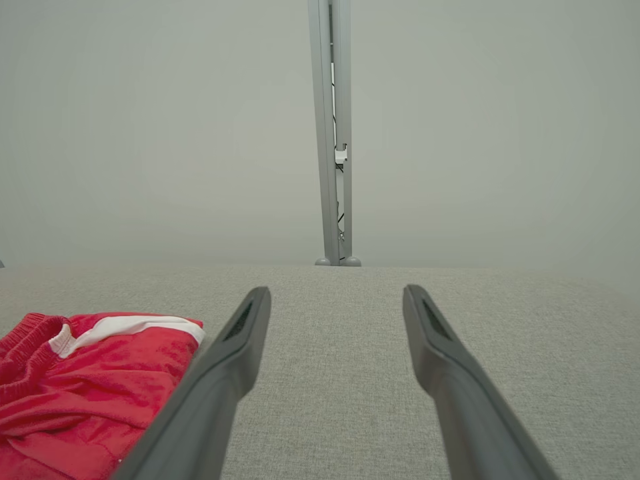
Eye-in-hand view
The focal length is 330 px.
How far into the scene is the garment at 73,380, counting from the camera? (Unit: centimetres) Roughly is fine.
About 25cm.
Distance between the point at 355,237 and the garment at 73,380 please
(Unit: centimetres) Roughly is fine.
About 61cm.
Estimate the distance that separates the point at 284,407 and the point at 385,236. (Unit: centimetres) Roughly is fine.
About 56cm.
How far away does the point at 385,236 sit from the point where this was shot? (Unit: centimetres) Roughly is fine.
About 77cm.
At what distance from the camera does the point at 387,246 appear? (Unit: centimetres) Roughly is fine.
About 78cm.
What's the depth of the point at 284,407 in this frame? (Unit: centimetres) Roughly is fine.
About 25cm.
